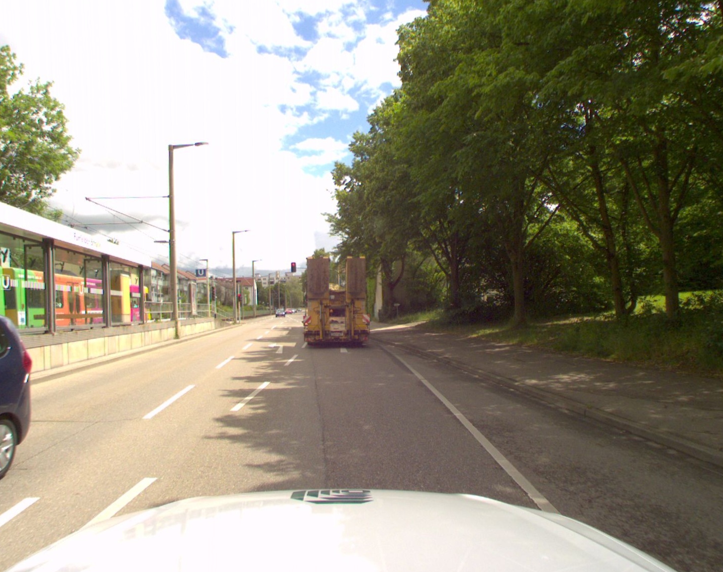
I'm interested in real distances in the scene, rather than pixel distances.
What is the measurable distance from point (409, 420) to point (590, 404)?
8.77 ft

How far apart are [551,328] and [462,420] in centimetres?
1274

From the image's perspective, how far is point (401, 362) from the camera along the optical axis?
1376 centimetres

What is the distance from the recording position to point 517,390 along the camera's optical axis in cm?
907

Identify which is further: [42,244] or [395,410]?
[42,244]

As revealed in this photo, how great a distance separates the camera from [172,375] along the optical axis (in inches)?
446

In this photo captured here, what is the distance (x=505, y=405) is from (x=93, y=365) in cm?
1050

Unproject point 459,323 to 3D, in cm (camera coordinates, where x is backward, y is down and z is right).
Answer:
(-2613, 200, 508)

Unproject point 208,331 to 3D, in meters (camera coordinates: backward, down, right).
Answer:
(-31.09, 2.95, -10.08)

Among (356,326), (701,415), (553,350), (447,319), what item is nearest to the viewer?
(701,415)

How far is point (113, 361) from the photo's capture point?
45.0 feet

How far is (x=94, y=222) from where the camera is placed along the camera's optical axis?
22.5m

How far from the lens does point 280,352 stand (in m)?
17.3

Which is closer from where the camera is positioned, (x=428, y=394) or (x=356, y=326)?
(x=428, y=394)

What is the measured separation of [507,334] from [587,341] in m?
5.79

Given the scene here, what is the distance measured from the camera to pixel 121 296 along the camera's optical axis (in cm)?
1653

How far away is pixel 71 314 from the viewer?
12.8 metres

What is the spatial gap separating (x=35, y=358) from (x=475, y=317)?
23.3 meters

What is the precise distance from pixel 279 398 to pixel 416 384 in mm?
2965

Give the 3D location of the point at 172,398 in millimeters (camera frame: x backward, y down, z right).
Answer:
(-8233, 1940, -3336)

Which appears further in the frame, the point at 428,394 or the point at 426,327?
the point at 426,327

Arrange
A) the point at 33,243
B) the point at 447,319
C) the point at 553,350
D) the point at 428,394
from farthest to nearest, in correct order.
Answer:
the point at 447,319 > the point at 553,350 > the point at 33,243 > the point at 428,394

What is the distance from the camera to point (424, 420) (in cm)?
663
